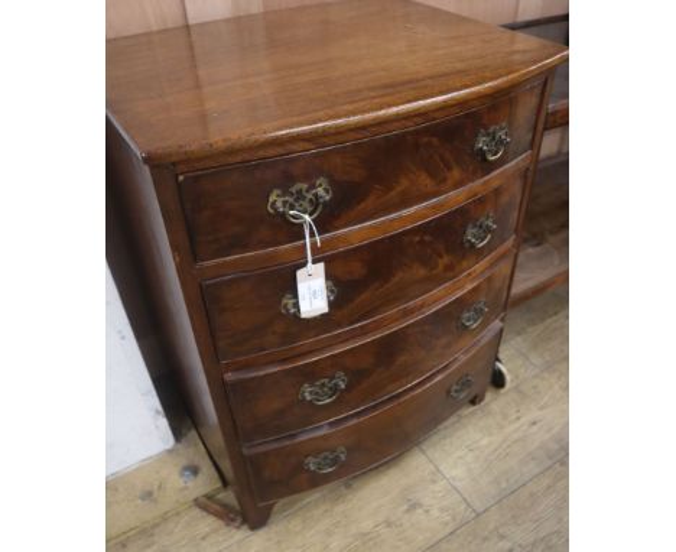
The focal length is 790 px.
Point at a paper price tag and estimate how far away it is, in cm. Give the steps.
Pixel: (312, 291)
Endpoints: (312, 265), (312, 317)
Size in the image = 317 − 265 = 52 px
Physical size ≈ 6.4 cm
Distance = focal length × physical size / size in the image = 790 × 6.4 / 52 = 97.2 cm
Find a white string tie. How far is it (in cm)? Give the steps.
Pixel: (308, 236)
Endpoints: (304, 213), (311, 275)
Size in the image = √((311 − 304)² + (275 − 213)²) = 62 px
Physical size ≈ 7.1 cm
Distance = focal length × physical size / size in the image = 790 × 7.1 / 62 = 90.5 cm
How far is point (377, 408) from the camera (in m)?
1.186
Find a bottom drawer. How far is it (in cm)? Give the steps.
Pixel: (371, 429)
Endpoints: (256, 490), (496, 354)
Size in the image = √((496 − 256)² + (490 − 354)²) = 276 px
Physical size ≈ 42.7 cm
Distance = focal length × physical size / size in the image = 790 × 42.7 / 276 = 122.2 cm
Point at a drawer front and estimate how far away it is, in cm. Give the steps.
Pixel: (350, 179)
Endpoints: (188, 226), (532, 127)
Size in the image = √((532 − 188)² + (226 − 127)²) = 358 px
Physical size ≈ 41.1 cm
Distance = focal length × physical size / size in the image = 790 × 41.1 / 358 = 90.7 cm
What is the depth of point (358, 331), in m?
1.064
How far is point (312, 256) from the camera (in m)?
0.945
